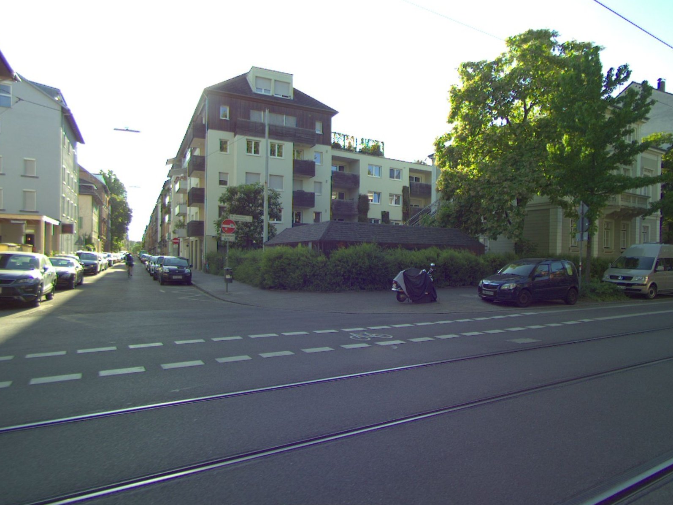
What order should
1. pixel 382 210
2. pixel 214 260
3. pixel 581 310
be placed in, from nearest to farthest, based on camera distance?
pixel 581 310 < pixel 214 260 < pixel 382 210

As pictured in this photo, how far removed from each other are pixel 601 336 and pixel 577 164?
11775 millimetres

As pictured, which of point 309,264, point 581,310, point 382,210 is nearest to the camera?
point 581,310

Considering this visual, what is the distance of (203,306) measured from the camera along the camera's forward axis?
457 inches

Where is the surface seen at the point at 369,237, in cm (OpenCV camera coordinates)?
(151, -65, 1896)

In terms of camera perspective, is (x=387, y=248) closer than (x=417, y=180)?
Yes

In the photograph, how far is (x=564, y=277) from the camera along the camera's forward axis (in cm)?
1527

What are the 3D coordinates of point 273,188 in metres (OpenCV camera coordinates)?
(-4.74, -4.59, 30.91)

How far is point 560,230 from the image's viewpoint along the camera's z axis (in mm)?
27122

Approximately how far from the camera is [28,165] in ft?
117

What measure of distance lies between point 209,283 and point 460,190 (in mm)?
13589

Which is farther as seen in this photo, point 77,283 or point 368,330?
point 77,283

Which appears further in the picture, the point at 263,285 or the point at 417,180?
the point at 417,180

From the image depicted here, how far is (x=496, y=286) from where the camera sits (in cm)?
1409

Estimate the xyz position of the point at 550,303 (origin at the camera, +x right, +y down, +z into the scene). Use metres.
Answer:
(7.19, 1.66, 14.11)

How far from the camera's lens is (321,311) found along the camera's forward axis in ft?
36.8

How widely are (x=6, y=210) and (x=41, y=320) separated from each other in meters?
27.5

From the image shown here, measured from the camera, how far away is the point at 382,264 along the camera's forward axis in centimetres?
1728

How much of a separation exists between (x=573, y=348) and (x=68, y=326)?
9.16 m

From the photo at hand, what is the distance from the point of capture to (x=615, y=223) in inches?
1202

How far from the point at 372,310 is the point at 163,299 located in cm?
660

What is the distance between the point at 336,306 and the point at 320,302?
935mm

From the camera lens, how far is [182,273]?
22.4 metres
